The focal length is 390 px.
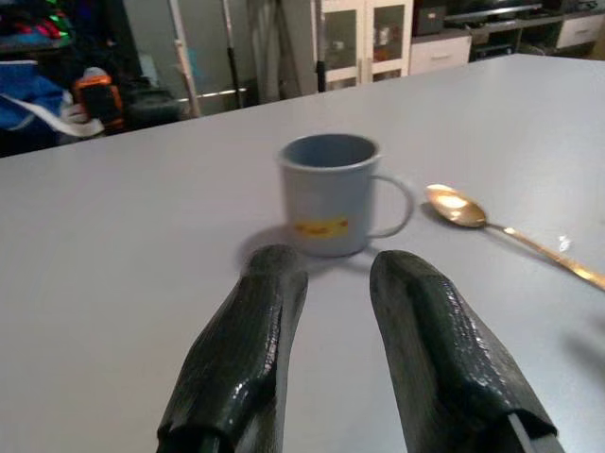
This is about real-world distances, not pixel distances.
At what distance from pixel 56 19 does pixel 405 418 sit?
50.79 inches

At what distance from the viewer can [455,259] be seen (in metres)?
0.30

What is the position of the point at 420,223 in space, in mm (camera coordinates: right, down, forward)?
(102, -3, 343)

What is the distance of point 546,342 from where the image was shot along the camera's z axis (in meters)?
0.23

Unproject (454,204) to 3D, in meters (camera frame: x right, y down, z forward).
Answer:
(0.135, -0.021, 0.348)

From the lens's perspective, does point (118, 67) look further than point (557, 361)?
Yes

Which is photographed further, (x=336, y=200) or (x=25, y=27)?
(x=25, y=27)

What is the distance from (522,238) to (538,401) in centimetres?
28.6

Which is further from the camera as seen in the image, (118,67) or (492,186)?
(118,67)

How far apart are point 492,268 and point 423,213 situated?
0.09 metres

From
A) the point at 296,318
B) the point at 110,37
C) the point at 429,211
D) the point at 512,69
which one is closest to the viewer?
the point at 296,318

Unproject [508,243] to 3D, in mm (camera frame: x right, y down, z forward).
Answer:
(163, 14, 309)

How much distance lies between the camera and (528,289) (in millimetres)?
263

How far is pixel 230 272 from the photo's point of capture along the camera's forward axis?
0.985 ft

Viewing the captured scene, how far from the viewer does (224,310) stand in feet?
0.23

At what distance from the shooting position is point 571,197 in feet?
1.19

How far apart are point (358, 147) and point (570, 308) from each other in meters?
0.19

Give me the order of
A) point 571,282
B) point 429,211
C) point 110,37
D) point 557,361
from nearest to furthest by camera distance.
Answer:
point 557,361 → point 571,282 → point 429,211 → point 110,37

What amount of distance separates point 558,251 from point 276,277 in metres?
0.30

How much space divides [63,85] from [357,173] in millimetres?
865

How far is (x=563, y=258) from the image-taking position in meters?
0.29

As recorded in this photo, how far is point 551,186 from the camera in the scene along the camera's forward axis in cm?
38.4

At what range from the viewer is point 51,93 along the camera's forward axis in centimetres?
77.9
